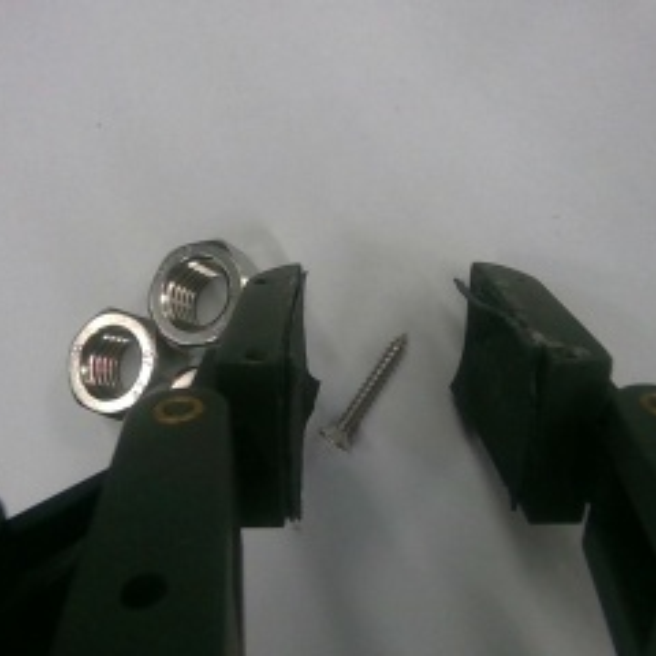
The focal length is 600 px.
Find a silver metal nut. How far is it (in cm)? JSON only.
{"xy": [206, 271], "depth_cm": 11.8}
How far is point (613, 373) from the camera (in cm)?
10.0
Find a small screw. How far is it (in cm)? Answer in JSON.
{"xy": [337, 430], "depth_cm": 11.0}
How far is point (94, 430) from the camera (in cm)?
12.8
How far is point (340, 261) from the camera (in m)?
0.118
